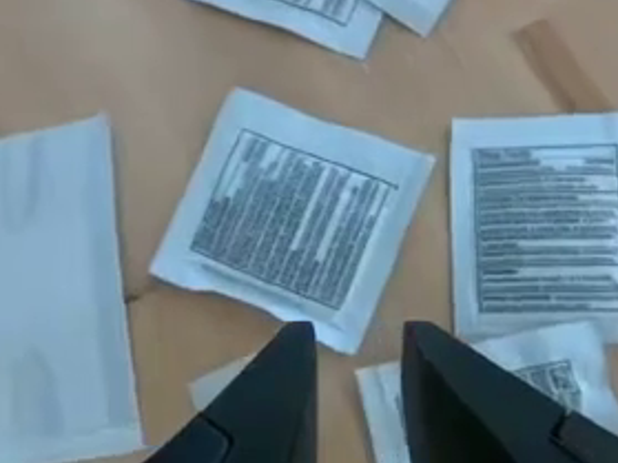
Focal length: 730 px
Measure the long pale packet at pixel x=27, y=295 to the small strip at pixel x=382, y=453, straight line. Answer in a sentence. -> They're about 0.098 m apart.
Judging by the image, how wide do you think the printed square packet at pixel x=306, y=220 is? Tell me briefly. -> Around 0.056 m, I'd say.
